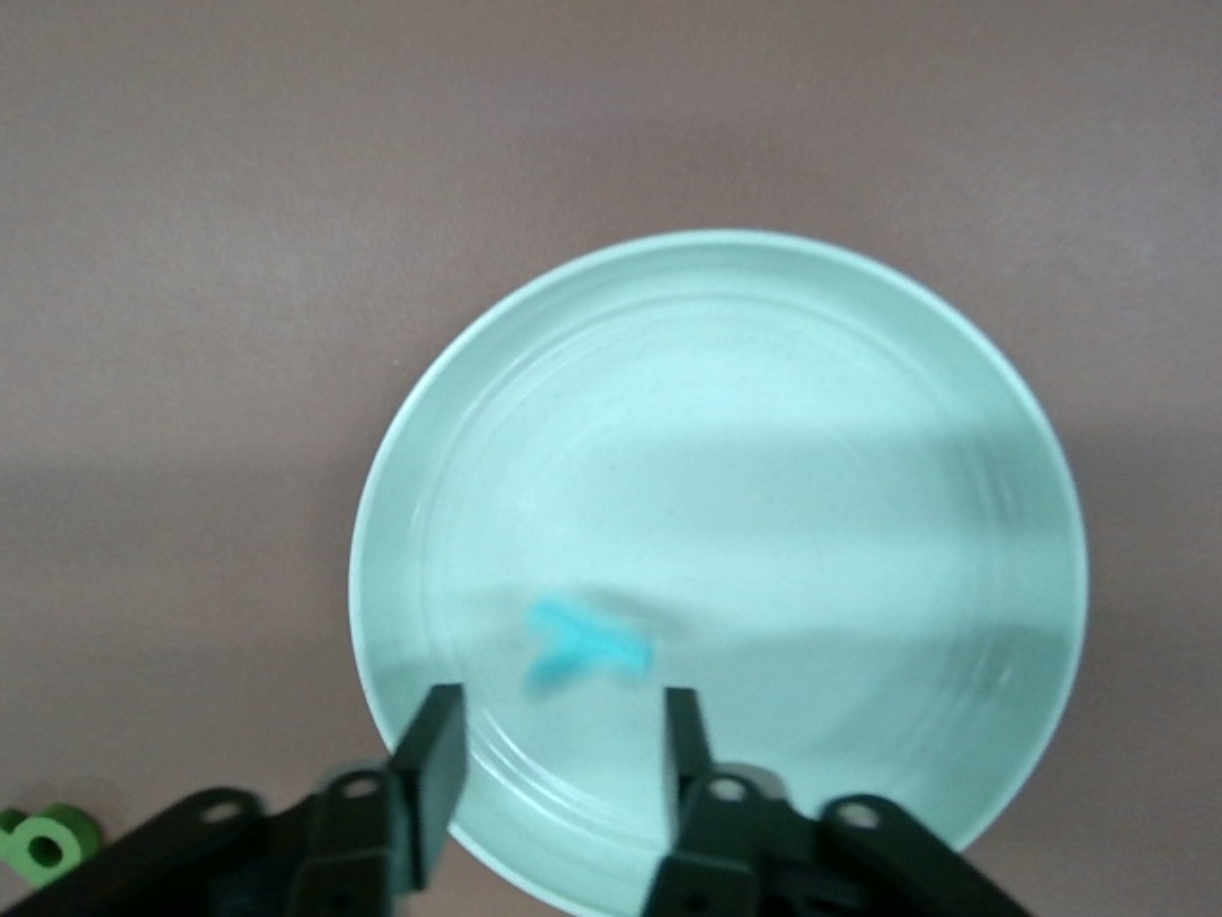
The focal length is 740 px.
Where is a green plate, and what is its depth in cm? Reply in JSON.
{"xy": [739, 440], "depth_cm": 21.2}
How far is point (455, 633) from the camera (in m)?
0.217
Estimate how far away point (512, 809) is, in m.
0.222
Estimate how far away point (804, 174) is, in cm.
20.8
